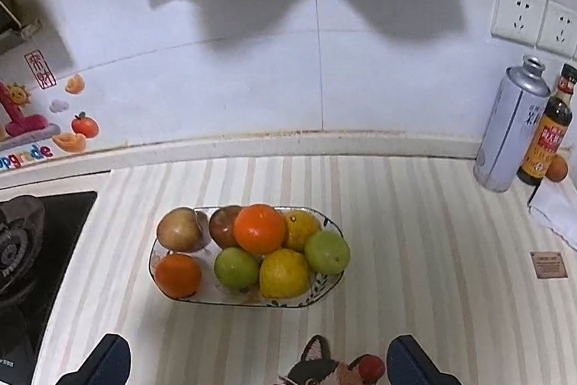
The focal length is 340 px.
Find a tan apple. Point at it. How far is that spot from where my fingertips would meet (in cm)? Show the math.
Where the fingertips would meet: pixel (259, 337), depth: about 12.9 cm
Tan apple: pixel (180, 229), depth: about 46.8 cm
Forward = object depth - fingertip depth = 46.8 - 12.9 = 33.9 cm
Right of the fingertips: about -10.8 cm
Down from the fingertips: about -5.6 cm
Total distance = sqrt(forward^2 + right^2 + down^2) = sqrt(33.9^2 + (-10.8)^2 + (-5.6)^2) = 36.0 cm
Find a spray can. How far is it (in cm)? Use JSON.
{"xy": [509, 128], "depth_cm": 39.7}
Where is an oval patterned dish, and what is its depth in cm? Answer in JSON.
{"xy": [329, 280], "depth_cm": 44.0}
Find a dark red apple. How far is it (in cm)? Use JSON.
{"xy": [222, 225], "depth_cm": 46.2}
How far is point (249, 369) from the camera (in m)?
0.410
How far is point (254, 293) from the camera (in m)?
0.455
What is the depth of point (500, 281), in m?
0.412
